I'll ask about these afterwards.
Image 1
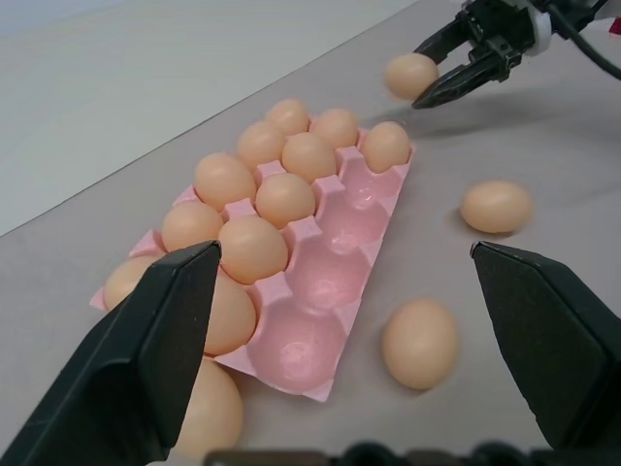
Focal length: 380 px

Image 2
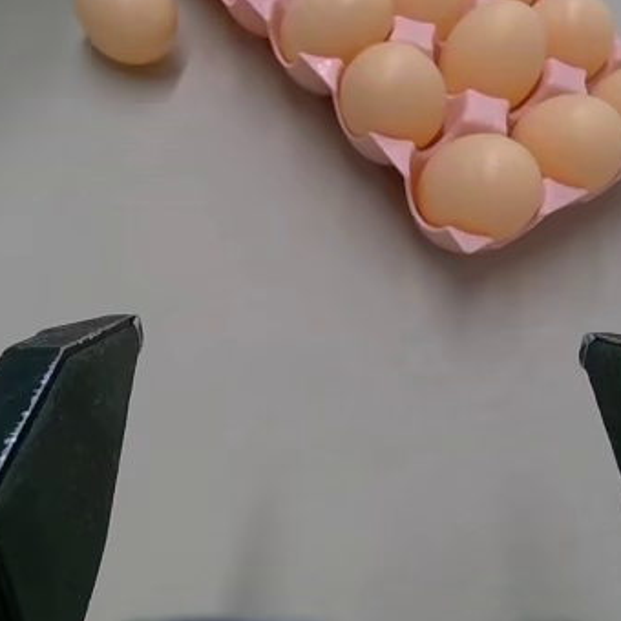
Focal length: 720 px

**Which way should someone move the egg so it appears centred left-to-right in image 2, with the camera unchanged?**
left

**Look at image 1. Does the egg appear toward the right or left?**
right

